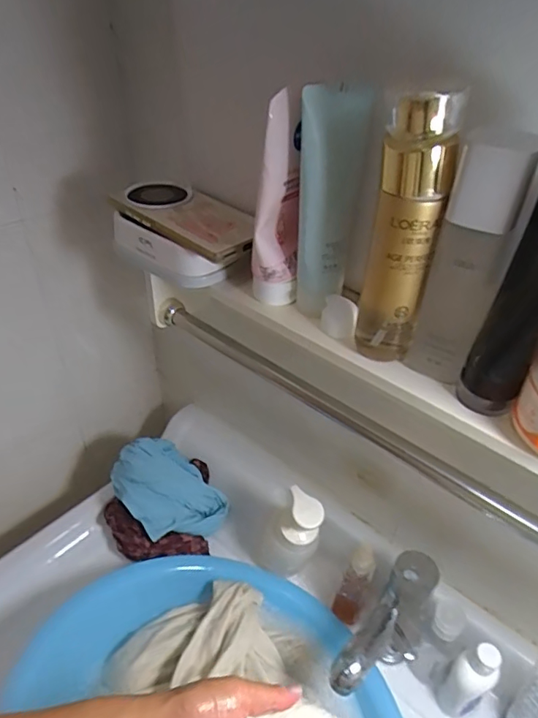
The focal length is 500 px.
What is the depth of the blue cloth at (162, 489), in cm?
65.8
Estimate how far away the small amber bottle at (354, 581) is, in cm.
56.7
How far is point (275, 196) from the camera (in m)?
0.365
